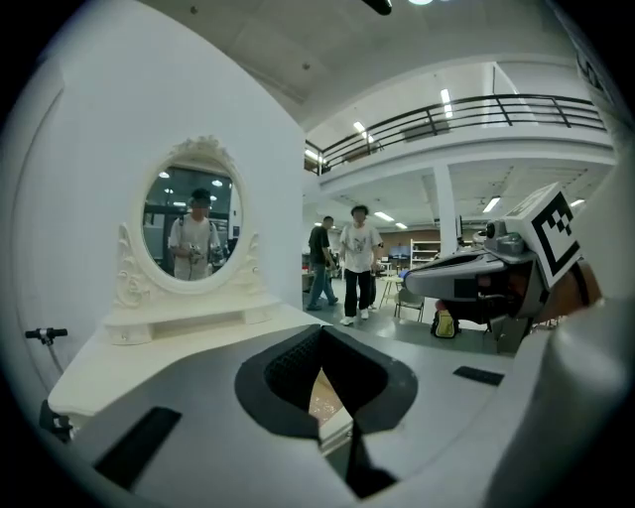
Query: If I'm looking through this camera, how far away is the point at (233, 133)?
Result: About 0.59 m.
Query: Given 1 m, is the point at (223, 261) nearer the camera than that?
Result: Yes.
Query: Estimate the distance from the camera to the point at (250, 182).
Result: About 0.70 m.
